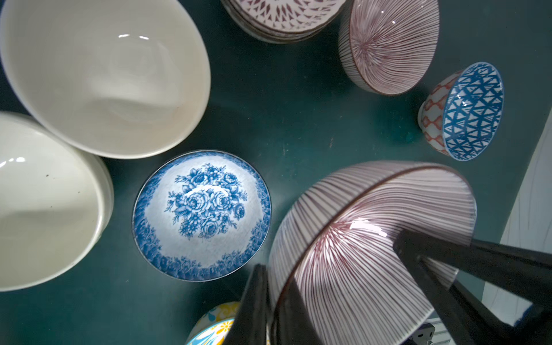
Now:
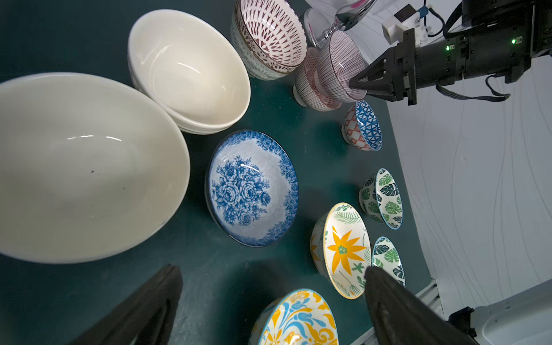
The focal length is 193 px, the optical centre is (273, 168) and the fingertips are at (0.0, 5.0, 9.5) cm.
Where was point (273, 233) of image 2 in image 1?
[223, 264]
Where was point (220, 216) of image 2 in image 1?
[175, 229]
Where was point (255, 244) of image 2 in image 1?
[191, 278]
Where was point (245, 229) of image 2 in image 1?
[202, 244]
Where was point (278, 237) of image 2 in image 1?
[224, 273]
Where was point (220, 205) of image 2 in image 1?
[179, 215]
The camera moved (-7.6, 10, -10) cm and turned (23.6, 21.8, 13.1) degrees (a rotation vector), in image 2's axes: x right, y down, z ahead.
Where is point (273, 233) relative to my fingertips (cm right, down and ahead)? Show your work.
Same point in image 1: (223, 264)
Lens distortion: small
Corrected for the turn = (223, 264) rotated by (-23.6, -21.8, -13.1) degrees = (137, 475)
Disparity in y = 475 - 233 = 242 px
Pixels from centre = 475 - 168 = 307 px
Depth = (focal length * move down - pixels from centre * move ahead) / disparity = (193 * 10 - 307 * (-10)) / 242 = (1930 - (-3070)) / 242 = 5000 / 242 = 20.7 cm
Right of the camera ≈ 0.0 cm
Down from the camera ≈ 6.5 cm
Offset = (right, down, depth) - fingertips = (0.0, 6.5, 20.7) - (0.0, 5.0, 9.5) = (0.0, 1.5, 11.2) cm
Between the fingers? no
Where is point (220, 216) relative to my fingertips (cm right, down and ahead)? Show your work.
Same point in image 1: (175, 229)
Lens distortion: small
Corrected for the turn = (175, 229) rotated by (-23.6, -21.8, -13.1) degrees = (27, 451)
Disparity in y = 451 - 216 = 235 px
Pixels from centre = 451 - 168 = 283 px
Depth = (focal length * move down - pixels from centre * move ahead) / disparity = (193 * 10 - 283 * (-10)) / 235 = (1930 - (-2830)) / 235 = 4760 / 235 = 20.3 cm
Right of the camera ≈ -5.5 cm
Down from the camera ≈ 4.7 cm
Offset = (right, down, depth) - fingertips = (-5.5, 4.7, 20.3) - (0.0, 5.0, 9.5) = (-5.5, -0.3, 10.8) cm
Between the fingers? no
